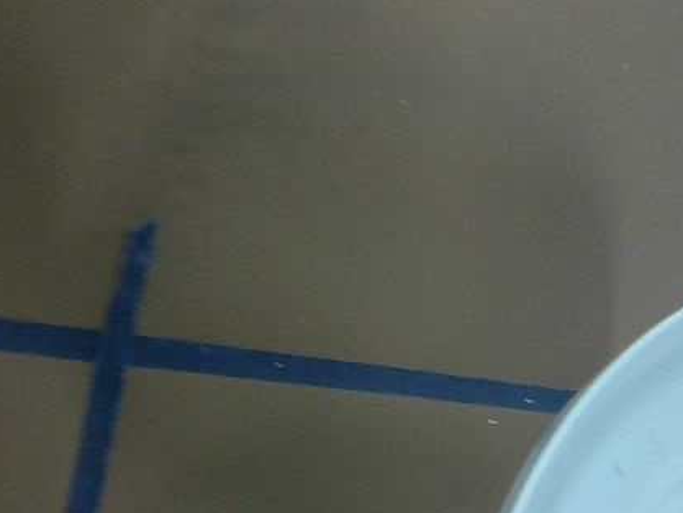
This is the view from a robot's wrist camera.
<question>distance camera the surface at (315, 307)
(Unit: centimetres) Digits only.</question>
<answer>25.4</answer>
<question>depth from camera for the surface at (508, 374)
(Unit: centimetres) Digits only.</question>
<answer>27.4</answer>
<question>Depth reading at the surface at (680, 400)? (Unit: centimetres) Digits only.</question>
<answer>17.3</answer>
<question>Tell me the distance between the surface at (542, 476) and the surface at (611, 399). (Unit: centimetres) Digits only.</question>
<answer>2.4</answer>
